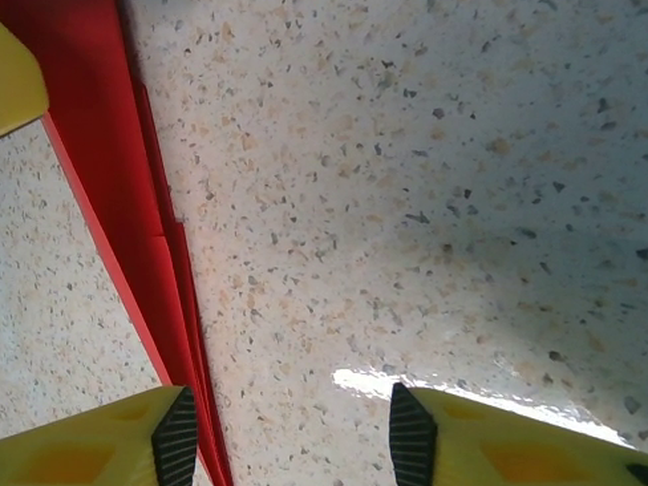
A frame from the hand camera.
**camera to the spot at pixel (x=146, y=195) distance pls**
Looks like 6.3 inches.

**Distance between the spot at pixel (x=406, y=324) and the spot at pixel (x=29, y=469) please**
It's about 3.2 inches.

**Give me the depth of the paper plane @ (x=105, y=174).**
Around 6.5 inches.

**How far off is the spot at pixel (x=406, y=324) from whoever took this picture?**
About 4.8 inches.

